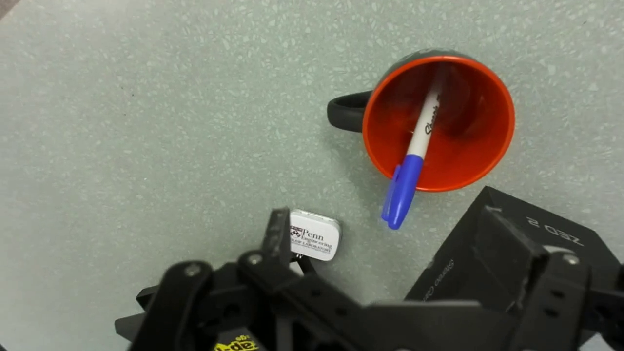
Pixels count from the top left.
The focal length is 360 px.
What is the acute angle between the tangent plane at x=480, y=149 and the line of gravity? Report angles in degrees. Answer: 6
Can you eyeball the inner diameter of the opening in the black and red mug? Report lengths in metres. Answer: 0.08
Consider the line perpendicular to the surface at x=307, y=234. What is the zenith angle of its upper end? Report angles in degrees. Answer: 1
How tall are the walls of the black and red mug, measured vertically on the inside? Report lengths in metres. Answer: 0.09
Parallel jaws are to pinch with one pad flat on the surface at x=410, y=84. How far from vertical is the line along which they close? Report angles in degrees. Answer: 7
